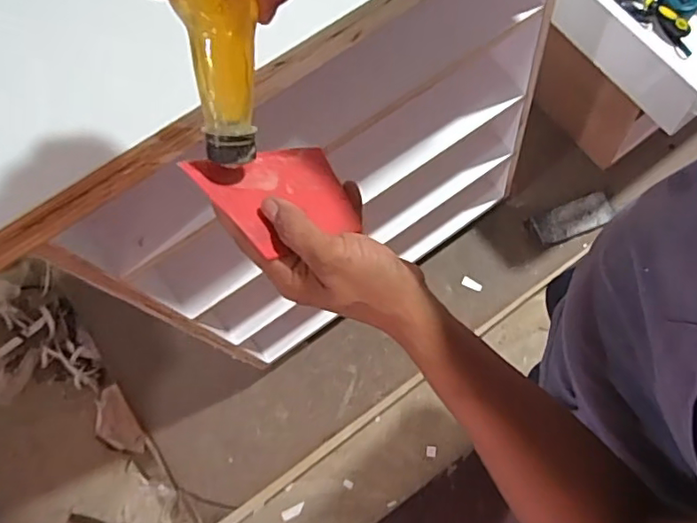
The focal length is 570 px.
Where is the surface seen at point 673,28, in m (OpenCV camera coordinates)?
(0.616, -0.442, 1.011)

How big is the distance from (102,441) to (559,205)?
1.273 m

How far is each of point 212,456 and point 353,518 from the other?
35.4 centimetres

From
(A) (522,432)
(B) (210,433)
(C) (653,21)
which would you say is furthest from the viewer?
(B) (210,433)

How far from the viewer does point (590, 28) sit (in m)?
1.009

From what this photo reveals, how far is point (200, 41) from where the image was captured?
1.123 ft

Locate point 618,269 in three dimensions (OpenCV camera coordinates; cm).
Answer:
(19.8, 0.6, 39.5)

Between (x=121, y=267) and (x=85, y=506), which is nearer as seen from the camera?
(x=121, y=267)

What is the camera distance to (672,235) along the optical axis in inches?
13.54

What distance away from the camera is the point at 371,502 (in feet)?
4.445

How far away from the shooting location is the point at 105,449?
4.893 feet

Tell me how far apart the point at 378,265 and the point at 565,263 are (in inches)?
45.82

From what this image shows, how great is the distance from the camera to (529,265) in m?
1.378

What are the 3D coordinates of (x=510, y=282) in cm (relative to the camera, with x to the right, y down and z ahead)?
(40.4, 5.2, 137.4)

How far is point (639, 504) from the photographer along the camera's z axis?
359mm

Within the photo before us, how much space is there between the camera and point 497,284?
1.371 meters

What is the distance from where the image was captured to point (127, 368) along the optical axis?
1348 mm

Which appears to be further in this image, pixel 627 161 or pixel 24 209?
pixel 627 161

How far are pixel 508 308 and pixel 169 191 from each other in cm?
89.4

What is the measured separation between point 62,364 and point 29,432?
0.169 metres

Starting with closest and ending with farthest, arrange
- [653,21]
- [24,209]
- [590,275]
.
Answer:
1. [590,275]
2. [24,209]
3. [653,21]

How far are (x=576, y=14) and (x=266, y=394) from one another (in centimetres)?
103.7
